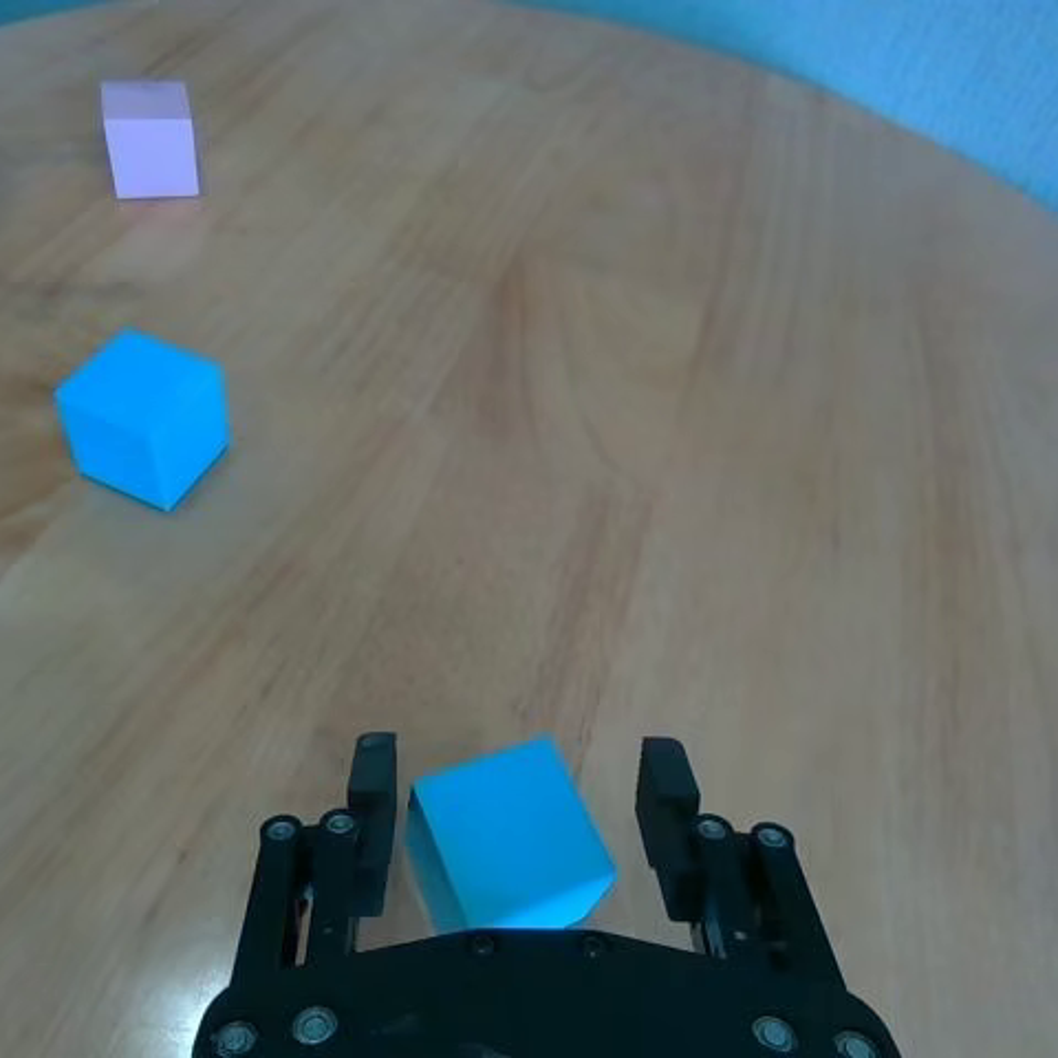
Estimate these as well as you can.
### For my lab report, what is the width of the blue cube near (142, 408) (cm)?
4.4

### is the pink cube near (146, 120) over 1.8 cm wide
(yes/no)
yes

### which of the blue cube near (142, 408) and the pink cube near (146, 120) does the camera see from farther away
pink cube

